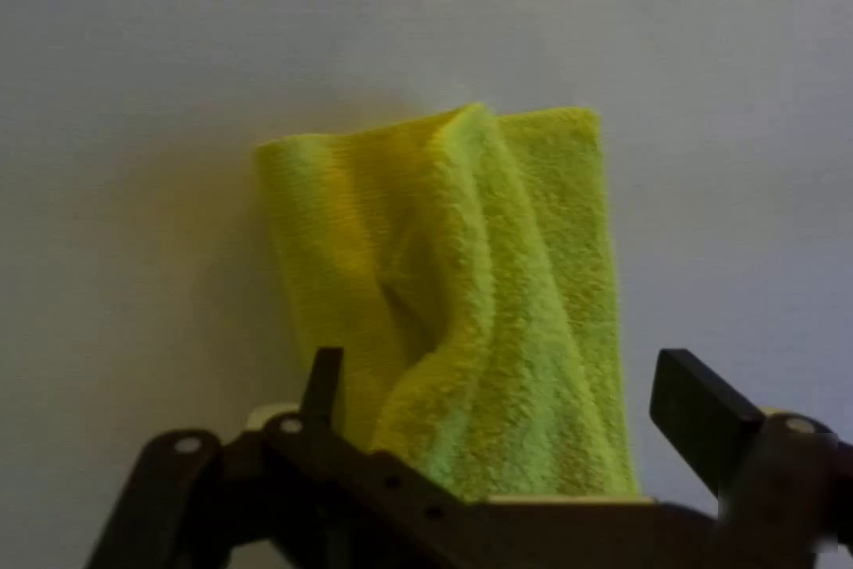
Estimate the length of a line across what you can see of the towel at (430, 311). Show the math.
True span ~ 11.4 cm
Edges: (296, 326), (615, 291)
Span in pixels = sqrt((615 - 296)**2 + (326 - 291)**2) = 321 px
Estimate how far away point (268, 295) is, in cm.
19.9
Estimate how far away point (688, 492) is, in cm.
22.8
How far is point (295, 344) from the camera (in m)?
0.202
